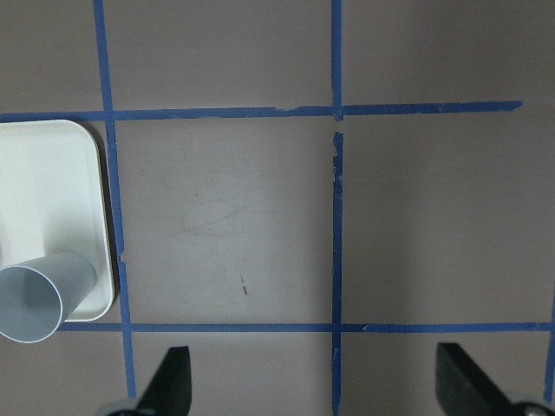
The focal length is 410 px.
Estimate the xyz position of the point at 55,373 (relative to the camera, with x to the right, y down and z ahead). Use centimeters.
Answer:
(-27.6, 20.0, 48.7)

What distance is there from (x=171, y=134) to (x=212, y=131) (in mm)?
44

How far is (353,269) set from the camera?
0.446 meters

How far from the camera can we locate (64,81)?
415mm

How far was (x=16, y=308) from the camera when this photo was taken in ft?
1.338

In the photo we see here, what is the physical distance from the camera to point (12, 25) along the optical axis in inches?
15.96

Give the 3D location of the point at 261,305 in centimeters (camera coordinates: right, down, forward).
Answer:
(-2.6, 11.1, 45.9)

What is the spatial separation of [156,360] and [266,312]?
14.5 cm

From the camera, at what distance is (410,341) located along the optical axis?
1.509ft

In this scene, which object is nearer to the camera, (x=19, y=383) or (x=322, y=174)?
(x=322, y=174)

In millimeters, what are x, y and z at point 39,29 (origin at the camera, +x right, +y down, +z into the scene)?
(-246, -178, 406)

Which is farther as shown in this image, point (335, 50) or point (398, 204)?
point (398, 204)

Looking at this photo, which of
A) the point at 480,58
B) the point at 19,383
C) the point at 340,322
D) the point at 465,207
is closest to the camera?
the point at 480,58

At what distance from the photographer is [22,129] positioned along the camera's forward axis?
16.72 inches

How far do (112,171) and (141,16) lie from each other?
16.0cm

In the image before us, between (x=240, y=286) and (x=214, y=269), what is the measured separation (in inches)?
1.38

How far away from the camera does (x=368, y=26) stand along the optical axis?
0.394 m

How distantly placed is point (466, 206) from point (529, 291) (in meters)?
0.121

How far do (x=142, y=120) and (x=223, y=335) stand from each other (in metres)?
0.255

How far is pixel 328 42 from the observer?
398 mm

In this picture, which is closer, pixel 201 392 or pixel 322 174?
pixel 322 174

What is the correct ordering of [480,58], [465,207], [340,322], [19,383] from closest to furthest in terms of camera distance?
1. [480,58]
2. [465,207]
3. [340,322]
4. [19,383]

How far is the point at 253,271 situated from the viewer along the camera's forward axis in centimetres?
45.1
